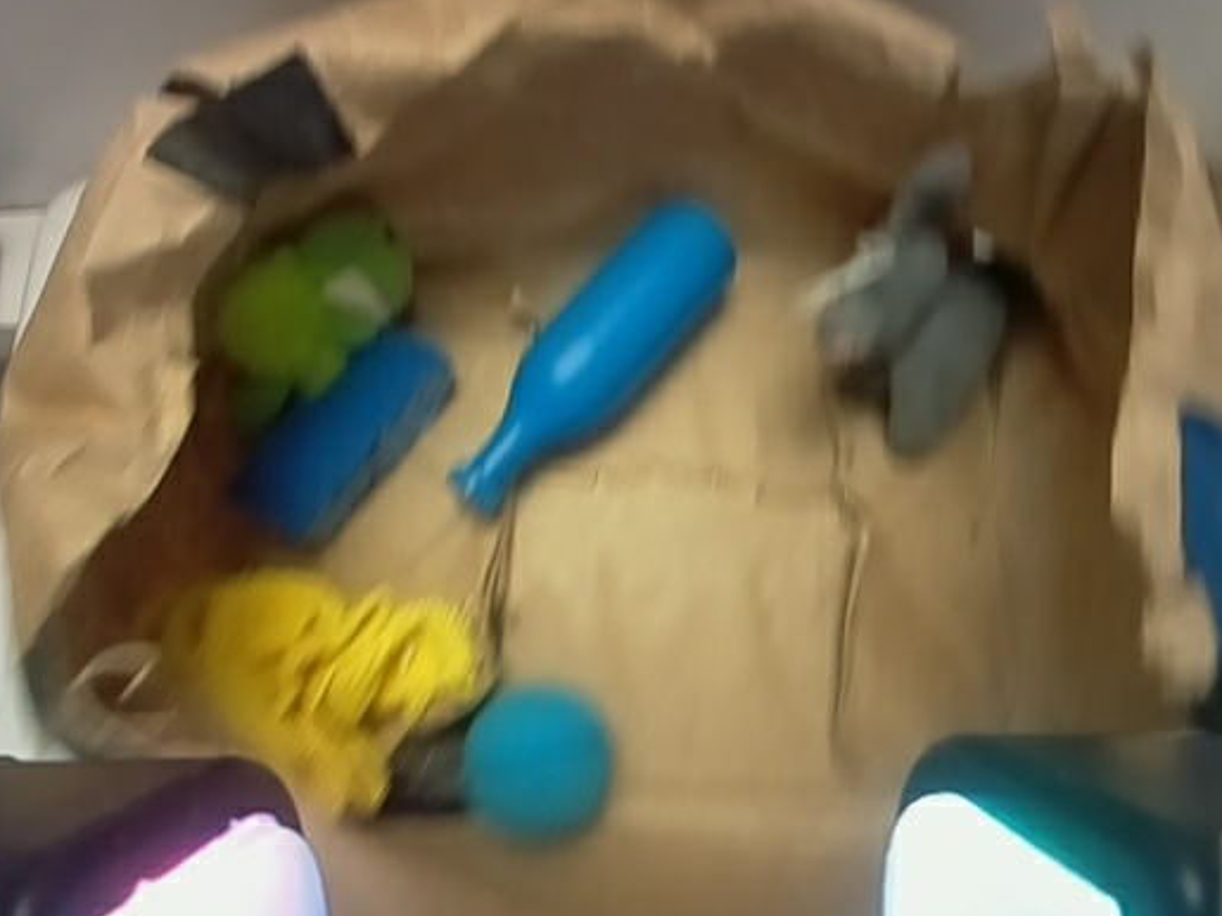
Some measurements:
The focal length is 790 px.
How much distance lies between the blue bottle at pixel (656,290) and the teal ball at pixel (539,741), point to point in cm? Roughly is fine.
13 cm

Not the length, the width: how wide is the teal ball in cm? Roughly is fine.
4 cm

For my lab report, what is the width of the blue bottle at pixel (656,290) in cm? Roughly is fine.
3 cm

